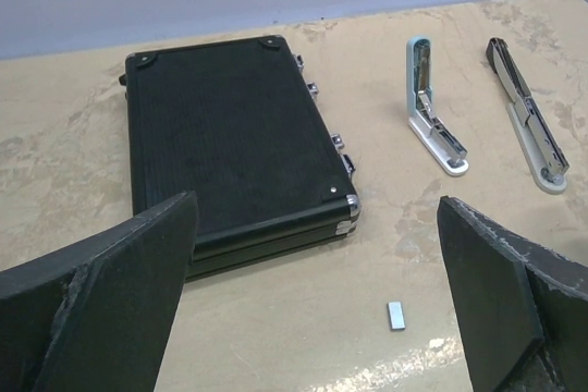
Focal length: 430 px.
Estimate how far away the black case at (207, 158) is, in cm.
42.8
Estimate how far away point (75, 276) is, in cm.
7.8
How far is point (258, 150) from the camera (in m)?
0.438
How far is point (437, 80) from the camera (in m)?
0.642
